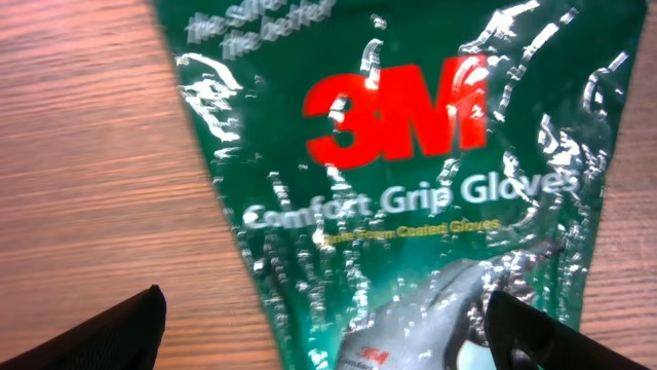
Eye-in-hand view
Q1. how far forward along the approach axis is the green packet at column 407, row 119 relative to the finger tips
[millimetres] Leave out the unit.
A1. 42

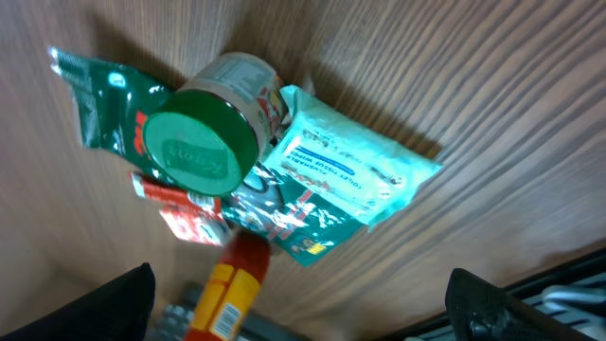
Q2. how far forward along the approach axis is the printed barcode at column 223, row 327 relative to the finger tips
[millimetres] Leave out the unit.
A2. 146

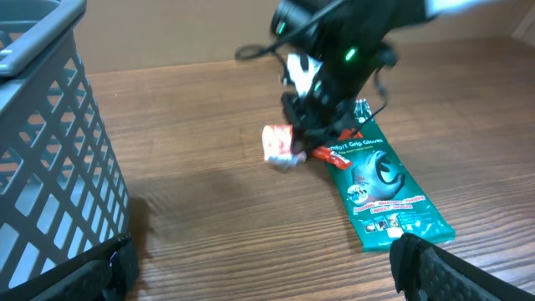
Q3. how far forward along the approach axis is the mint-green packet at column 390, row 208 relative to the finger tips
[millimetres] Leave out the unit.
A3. 242

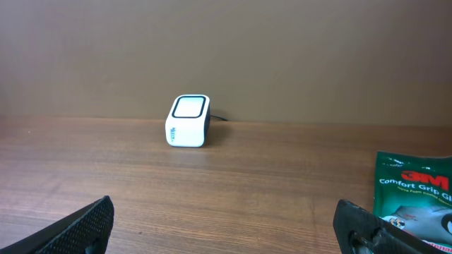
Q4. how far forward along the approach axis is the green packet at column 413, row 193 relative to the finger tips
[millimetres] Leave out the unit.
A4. 193

